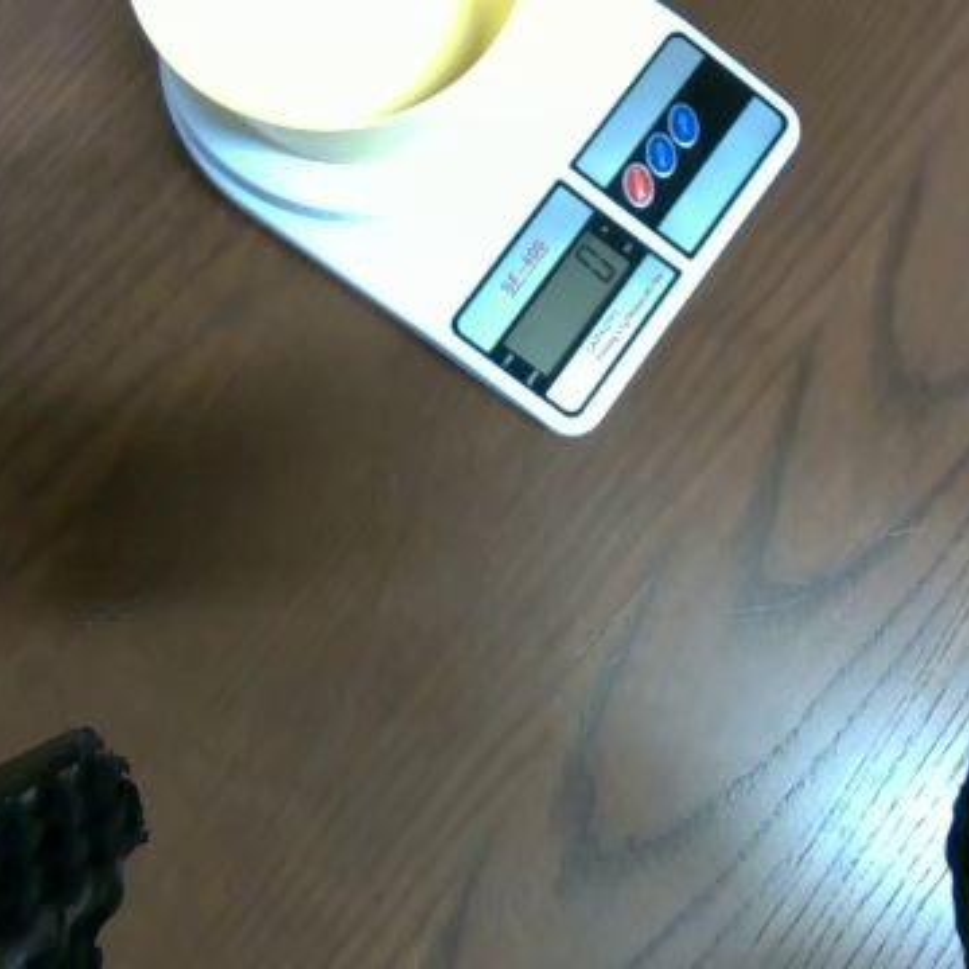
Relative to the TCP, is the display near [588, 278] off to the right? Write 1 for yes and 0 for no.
1
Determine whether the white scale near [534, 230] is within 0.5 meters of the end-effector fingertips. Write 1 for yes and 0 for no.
1
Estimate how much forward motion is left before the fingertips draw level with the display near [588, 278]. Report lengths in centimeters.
24 centimeters.
